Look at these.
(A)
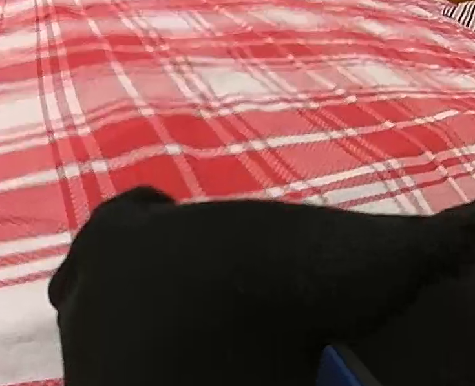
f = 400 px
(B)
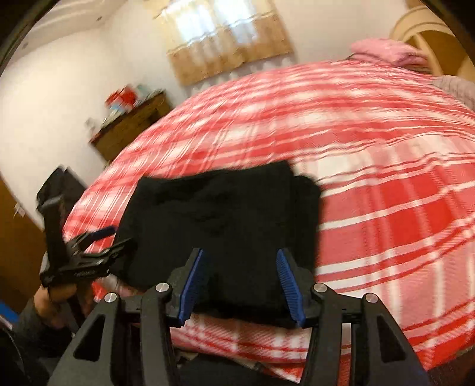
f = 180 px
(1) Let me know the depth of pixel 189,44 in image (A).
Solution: ~333 mm
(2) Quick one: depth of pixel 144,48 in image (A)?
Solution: ~312 mm
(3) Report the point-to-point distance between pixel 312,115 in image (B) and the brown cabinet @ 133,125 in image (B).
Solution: ~2225 mm
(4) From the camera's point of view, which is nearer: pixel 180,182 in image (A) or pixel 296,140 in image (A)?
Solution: Pixel 180,182 in image (A)
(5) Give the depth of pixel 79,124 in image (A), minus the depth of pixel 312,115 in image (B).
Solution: -106 mm
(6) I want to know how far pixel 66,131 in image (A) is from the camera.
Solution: ~204 mm
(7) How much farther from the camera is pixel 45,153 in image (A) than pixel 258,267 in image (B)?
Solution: 57 mm
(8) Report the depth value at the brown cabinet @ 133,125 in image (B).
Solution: ~1819 mm
